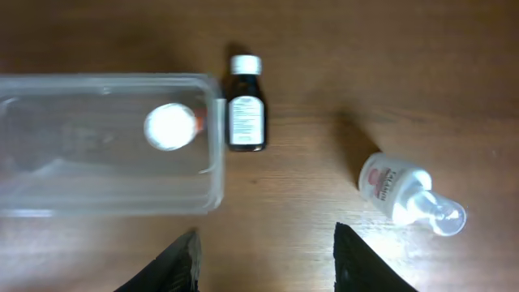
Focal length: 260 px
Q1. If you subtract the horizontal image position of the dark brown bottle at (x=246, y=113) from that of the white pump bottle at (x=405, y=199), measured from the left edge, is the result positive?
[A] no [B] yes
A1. [B] yes

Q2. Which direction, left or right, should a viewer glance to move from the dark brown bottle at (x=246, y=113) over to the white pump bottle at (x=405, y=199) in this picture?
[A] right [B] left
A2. [A] right

